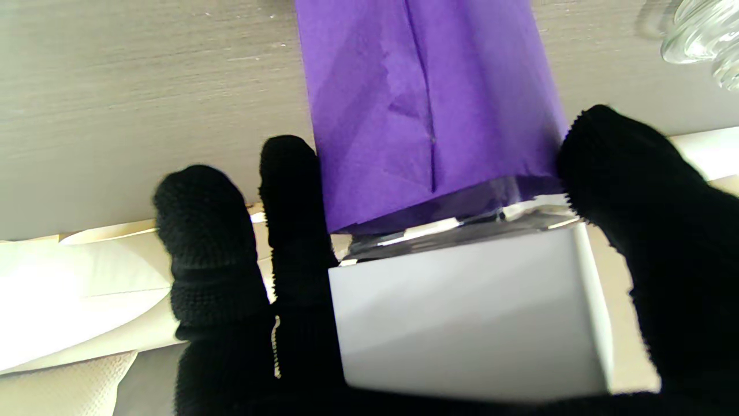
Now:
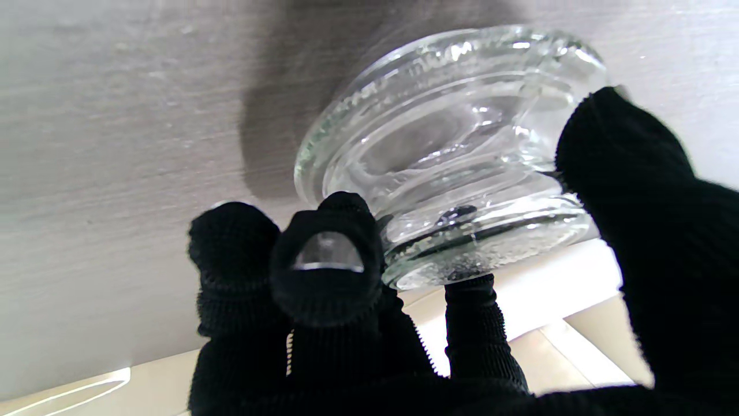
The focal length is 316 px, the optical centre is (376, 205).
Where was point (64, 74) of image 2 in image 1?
out of view
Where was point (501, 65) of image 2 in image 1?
out of view
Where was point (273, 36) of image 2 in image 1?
out of view
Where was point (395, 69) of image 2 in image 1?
out of view
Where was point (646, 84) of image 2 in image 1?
out of view
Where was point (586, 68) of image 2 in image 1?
out of view
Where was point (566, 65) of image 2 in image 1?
out of view
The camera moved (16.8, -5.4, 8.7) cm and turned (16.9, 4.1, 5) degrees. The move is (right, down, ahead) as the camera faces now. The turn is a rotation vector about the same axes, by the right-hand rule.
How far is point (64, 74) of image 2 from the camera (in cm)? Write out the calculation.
In image 1: out of view, so can't triangulate
Estimated depth: about 6.3 cm
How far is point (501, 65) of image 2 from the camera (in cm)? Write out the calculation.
In image 1: out of view, so can't triangulate
Estimated depth: about 7.5 cm
